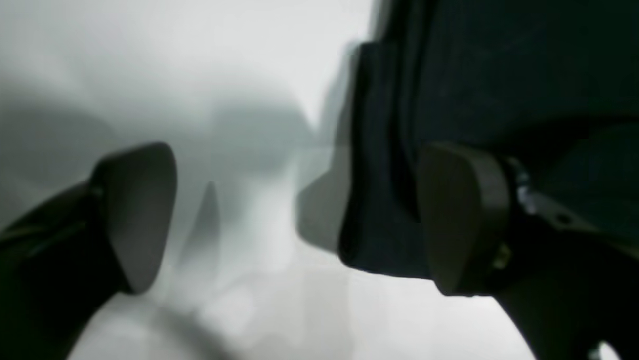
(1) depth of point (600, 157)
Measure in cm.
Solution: Point (600, 157) sits 18.1 centimetres from the camera.
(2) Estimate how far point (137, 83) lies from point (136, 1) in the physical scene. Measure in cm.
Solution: The distance of point (136, 1) from point (137, 83) is about 3.4 centimetres.
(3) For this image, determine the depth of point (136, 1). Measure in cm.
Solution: Point (136, 1) sits 14.5 centimetres from the camera.
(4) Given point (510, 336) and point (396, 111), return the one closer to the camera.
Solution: Looking at point (510, 336) and point (396, 111), the camera sits closer to point (396, 111).
